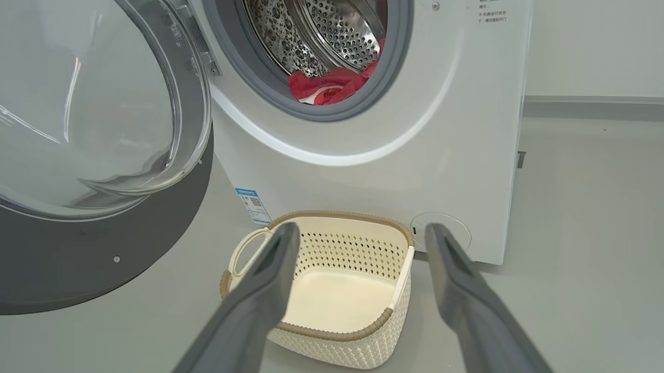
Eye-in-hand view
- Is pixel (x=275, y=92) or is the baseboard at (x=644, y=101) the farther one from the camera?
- The baseboard at (x=644, y=101)
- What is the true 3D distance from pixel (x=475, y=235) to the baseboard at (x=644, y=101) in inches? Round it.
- About 28 inches
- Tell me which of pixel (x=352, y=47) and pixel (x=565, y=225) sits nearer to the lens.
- Pixel (x=565, y=225)
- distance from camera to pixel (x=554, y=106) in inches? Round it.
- About 39 inches
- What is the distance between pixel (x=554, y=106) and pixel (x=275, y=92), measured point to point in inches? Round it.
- About 34 inches
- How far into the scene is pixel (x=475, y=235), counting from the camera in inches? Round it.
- About 21 inches
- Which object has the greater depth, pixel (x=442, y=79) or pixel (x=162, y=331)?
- Pixel (x=162, y=331)
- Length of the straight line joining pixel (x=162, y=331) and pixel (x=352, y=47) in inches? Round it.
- About 29 inches
